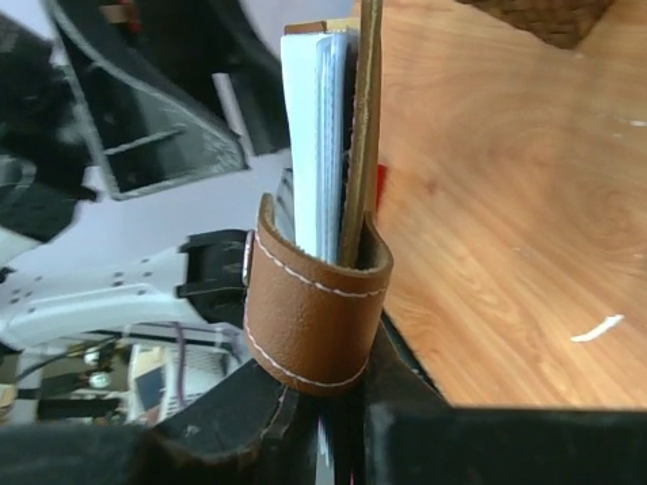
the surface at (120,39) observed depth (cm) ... 27
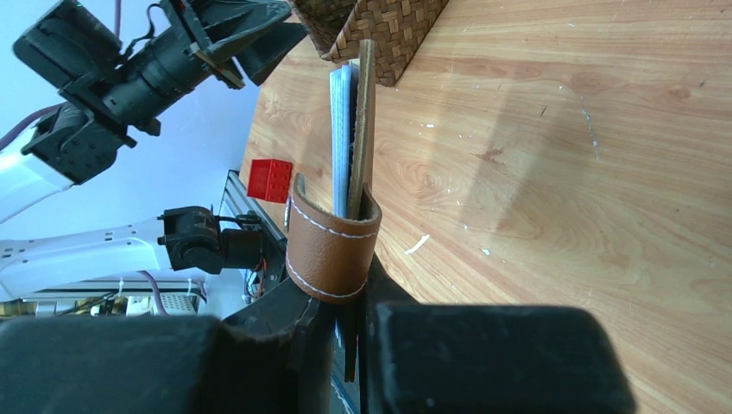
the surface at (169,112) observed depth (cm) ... 73
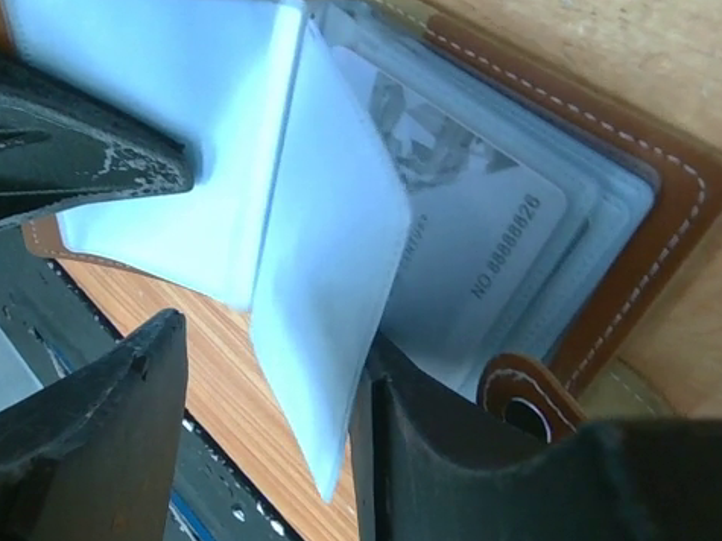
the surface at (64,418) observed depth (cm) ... 8
